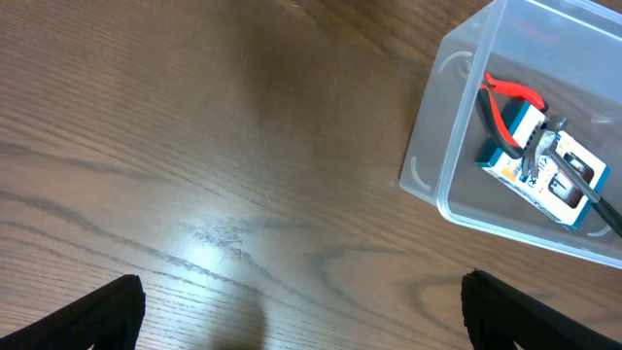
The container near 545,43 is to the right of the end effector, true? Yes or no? Yes
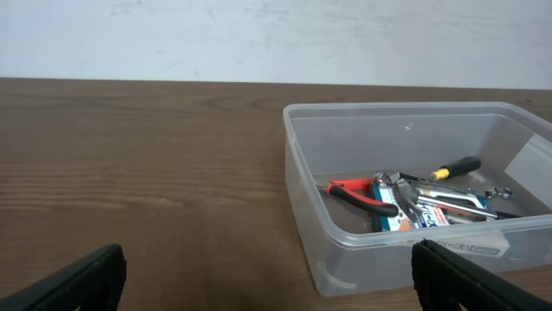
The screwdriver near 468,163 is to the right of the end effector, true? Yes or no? Yes
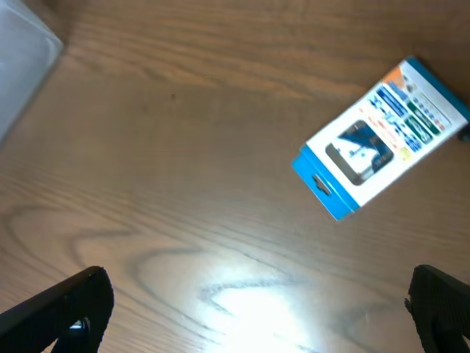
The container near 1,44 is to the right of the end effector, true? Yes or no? No
